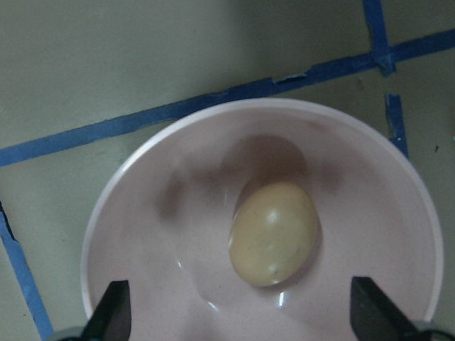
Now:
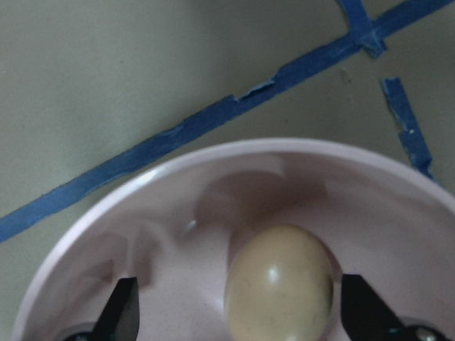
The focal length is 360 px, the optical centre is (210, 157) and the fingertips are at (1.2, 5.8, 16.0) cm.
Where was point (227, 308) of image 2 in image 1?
[231, 239]
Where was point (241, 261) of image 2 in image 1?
[250, 202]
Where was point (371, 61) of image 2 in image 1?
[382, 78]
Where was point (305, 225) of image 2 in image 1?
[304, 187]
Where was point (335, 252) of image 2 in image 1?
[320, 217]
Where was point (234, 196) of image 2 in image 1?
[255, 153]
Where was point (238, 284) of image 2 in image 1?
[247, 215]
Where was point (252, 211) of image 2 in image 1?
[264, 170]
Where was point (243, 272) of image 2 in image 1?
[251, 208]
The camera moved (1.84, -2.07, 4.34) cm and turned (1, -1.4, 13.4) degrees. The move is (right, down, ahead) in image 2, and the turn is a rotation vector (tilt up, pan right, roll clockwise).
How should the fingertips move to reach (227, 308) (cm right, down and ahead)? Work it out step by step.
Same point in image 1: (231, 239)
Lens distortion: small
Without the rotation = (231, 239) rotated by (-1, 1.4, -13.4) degrees = (259, 238)
Shift in y = 238 - 308 = -70 px
Pixels from centre = 238 - 157 = 81 px
Depth = (focal length × move down - pixels from centre × move ahead) / shift = (360 × (-2.07) - 81 × 4.34) / (-70) = (-745.2 - 351.54) / (-70) = -1096.74 / (-70) = 15.7 cm
Right of the camera = (x - centre x) × depth / focal length = (227 - 210) × 15.7 / 360 = 0.7 cm
Down from the camera = (y - centre y) × depth / focal length = (308 - 157) × 15.7 / 360 = 6.6 cm
From the fingertips = (right, down, depth) - fingertips = (0.7, 6.6, 15.7) - (1.2, 5.8, 16.0) = (-0.5, 0.8, -0.3) cm
Is that point where the fingertips would close? yes
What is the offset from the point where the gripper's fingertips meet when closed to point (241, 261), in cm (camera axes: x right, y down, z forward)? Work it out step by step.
Same point in image 1: (250, 202)
Lens distortion: small
Without the rotation = (250, 202) rotated by (-1, 1.4, -13.4) degrees = (269, 197)
Shift in y = 197 - 261 = -64 px
Pixels from centre = 197 - 157 = 40 px
Depth = (focal length × move down - pixels from centre × move ahead) / shift = (360 × (-2.07) - 40 × 4.34) / (-64) = (-745.2 - 173.6) / (-64) = -918.8 / (-64) = 14.4 cm
Right of the camera = (x - centre x) × depth / focal length = (241 - 210) × 14.4 / 360 = 1.2 cm
Down from the camera = (y - centre y) × depth / focal length = (261 - 157) × 14.4 / 360 = 4.2 cm
From the fingertips = (right, down, depth) - fingertips = (1.2, 4.2, 14.4) - (1.2, 5.8, 16.0) = (0.0, -1.6, -1.6) cm
Is that point where the fingertips would close? no
